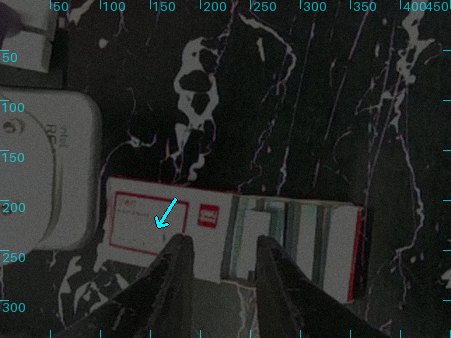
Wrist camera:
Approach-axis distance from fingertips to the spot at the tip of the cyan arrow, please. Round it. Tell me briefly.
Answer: I'd say 6 cm.
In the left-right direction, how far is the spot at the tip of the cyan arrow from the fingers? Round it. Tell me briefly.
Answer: About 3 cm left, I think.
